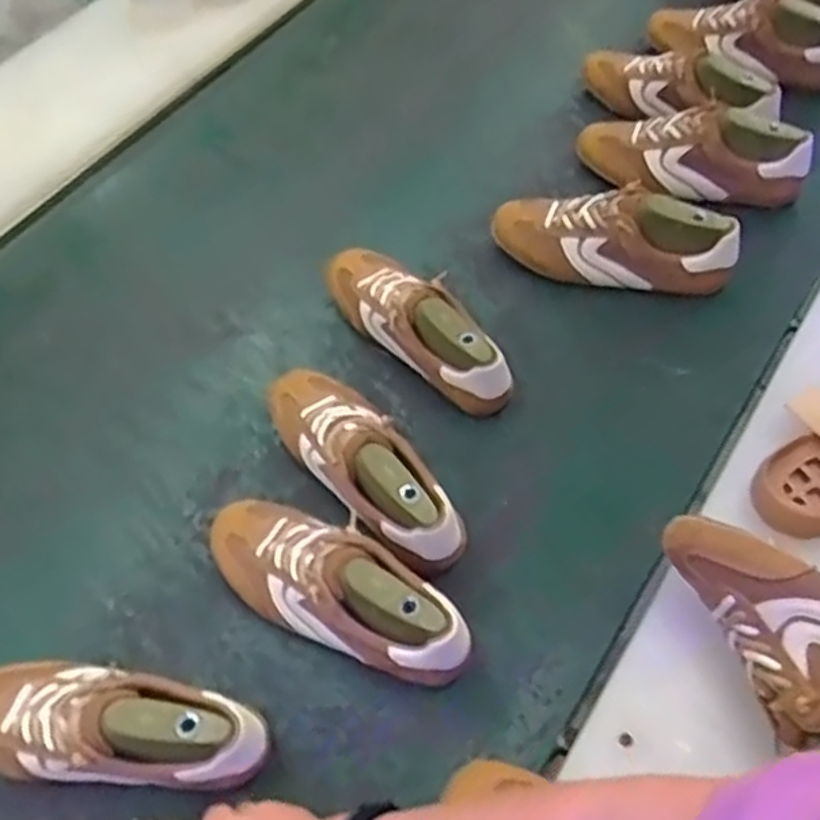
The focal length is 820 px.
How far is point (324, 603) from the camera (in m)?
0.651
